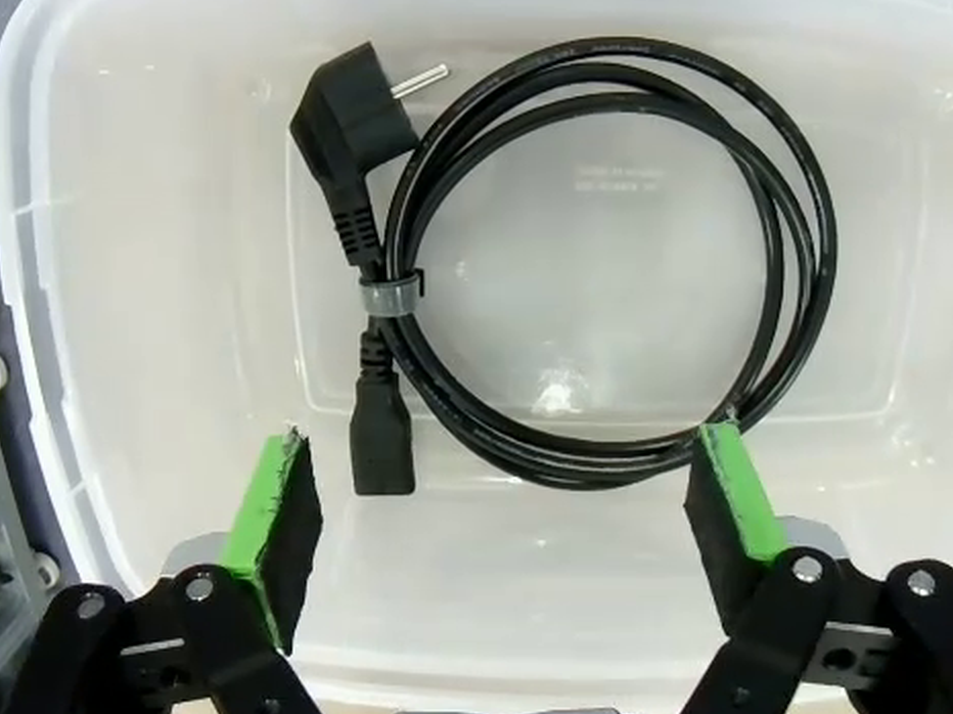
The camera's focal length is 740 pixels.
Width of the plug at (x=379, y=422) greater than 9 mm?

yes

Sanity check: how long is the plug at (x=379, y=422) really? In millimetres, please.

It comes to about 61 mm.

